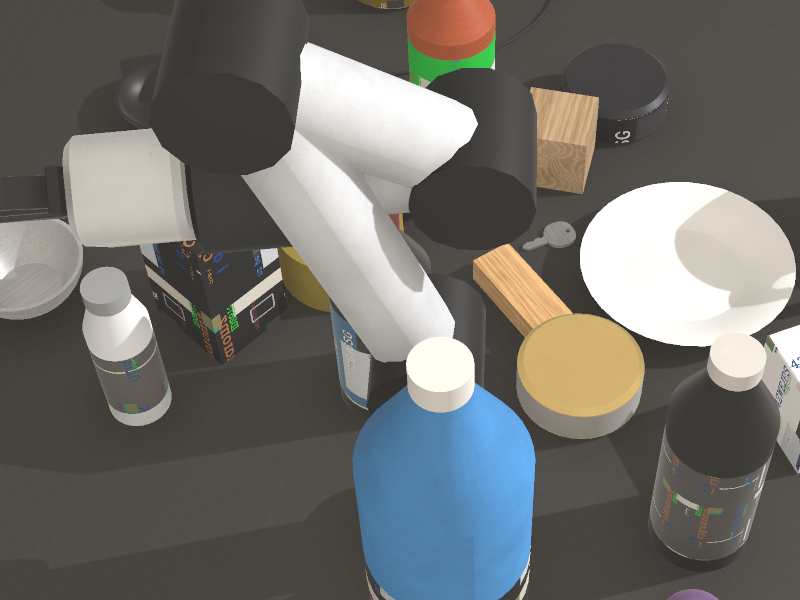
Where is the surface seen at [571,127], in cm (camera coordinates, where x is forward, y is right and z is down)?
(109.0, 12.8, -12.8)

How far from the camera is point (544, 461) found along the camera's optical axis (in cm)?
97.4

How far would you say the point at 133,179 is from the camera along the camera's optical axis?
68.3cm

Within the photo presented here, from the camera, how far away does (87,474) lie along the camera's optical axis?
38.69 inches

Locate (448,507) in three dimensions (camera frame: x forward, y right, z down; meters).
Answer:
(0.671, 0.022, 0.095)

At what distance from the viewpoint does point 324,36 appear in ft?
4.077

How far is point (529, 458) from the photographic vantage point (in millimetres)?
698

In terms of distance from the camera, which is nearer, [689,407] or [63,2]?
[689,407]

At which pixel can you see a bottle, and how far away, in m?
(123, 348), 0.937 m

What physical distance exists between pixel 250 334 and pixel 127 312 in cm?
13.0

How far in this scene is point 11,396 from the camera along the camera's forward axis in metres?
1.025

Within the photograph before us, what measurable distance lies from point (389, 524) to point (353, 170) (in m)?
0.166

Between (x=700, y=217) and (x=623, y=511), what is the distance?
25.5cm

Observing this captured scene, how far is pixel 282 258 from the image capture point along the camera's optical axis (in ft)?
3.433

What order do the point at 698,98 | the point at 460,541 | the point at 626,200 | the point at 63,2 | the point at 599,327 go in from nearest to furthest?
the point at 460,541
the point at 599,327
the point at 626,200
the point at 698,98
the point at 63,2

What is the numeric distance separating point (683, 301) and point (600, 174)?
138mm

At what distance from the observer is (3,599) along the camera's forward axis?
92.8 cm

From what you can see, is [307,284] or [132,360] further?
[307,284]
